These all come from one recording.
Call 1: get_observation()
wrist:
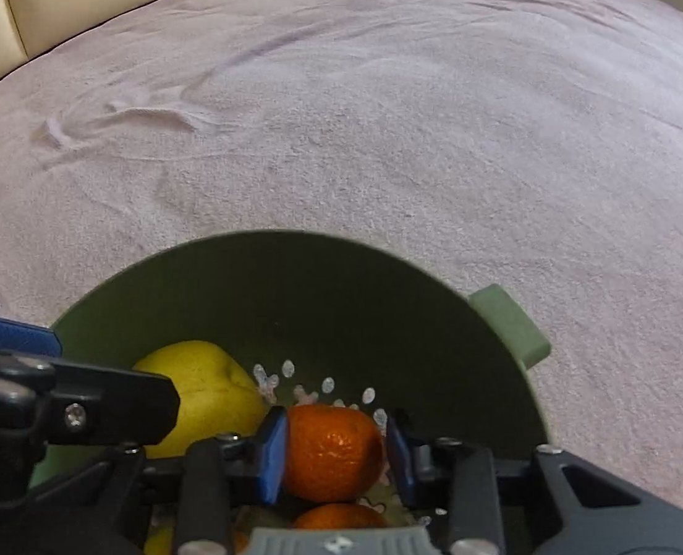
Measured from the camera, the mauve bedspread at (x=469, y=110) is 39.5 centimeters away.
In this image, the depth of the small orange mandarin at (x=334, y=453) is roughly 13.7 centimeters.
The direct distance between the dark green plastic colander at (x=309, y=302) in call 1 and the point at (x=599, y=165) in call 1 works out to 29.5 centimeters.
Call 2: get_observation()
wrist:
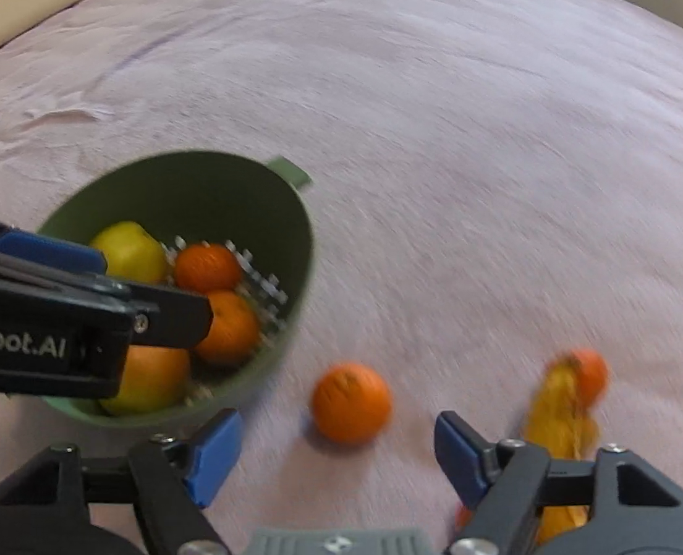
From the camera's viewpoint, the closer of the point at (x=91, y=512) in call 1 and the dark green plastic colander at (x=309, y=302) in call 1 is the point at (x=91, y=512) in call 1.
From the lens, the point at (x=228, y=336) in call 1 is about 20.3 centimeters away.
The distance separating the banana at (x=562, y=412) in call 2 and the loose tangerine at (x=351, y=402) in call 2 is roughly 11.9 centimeters.
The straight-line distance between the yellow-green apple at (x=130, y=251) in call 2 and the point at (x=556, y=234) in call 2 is 33.5 centimeters.
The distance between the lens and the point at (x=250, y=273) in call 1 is 18.9 centimeters.
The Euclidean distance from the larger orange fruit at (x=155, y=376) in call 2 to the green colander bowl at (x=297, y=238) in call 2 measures 11.6 centimeters.
